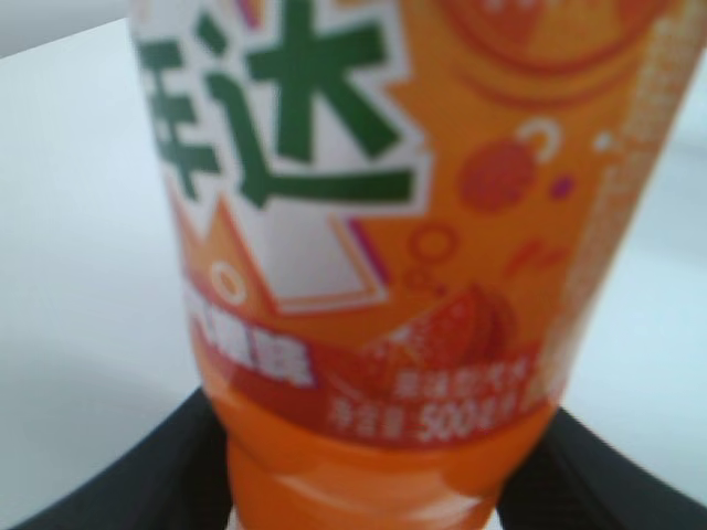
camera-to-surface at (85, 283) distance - 222 mm
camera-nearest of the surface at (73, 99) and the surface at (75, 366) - the surface at (75, 366)
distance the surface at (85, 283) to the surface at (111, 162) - 98 mm
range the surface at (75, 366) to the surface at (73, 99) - 229 mm
